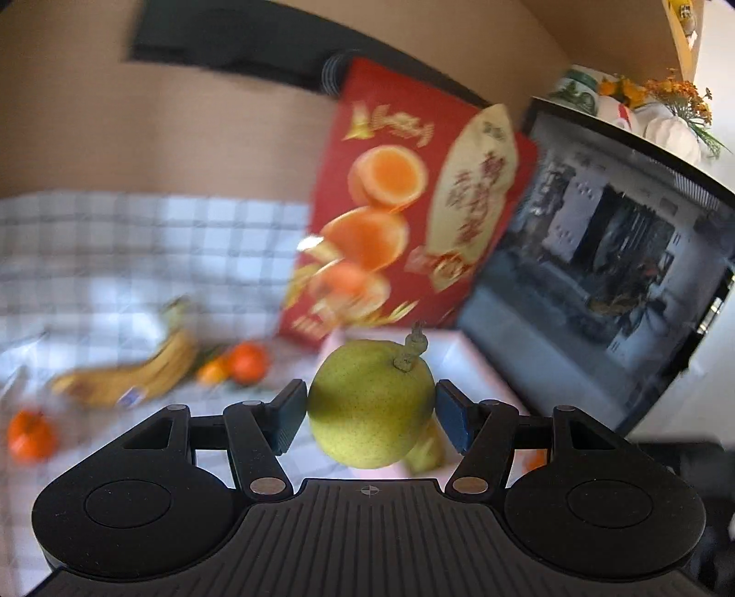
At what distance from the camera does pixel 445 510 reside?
54 millimetres

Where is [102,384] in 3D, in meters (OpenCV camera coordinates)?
(-0.245, 0.075, 0.242)

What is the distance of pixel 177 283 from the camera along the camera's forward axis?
1.109ft

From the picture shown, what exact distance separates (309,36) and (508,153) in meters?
0.27

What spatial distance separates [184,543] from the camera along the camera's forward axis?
0.136ft

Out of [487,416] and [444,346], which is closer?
[487,416]

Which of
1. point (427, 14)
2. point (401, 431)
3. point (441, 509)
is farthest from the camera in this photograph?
point (427, 14)

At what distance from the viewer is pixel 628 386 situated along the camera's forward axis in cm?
31.7

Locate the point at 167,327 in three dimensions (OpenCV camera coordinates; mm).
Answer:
(-209, 25, 316)

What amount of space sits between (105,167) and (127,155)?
2.8 cm

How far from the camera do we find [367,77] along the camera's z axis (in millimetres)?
292

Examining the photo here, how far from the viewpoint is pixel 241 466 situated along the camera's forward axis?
0.07 meters

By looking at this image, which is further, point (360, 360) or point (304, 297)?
point (304, 297)

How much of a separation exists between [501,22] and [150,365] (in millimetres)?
632

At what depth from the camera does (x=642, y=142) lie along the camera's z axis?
253 mm

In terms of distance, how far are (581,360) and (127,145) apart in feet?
1.92

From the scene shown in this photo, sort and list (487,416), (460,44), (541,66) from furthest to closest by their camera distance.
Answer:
1. (541,66)
2. (460,44)
3. (487,416)

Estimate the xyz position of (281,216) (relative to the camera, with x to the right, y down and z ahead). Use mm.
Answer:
(-106, -107, 404)

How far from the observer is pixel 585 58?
15.52 inches

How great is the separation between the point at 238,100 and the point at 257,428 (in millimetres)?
347

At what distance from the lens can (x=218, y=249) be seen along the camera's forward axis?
384mm

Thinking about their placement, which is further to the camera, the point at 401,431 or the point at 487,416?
the point at 401,431

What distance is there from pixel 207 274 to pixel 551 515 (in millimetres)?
412
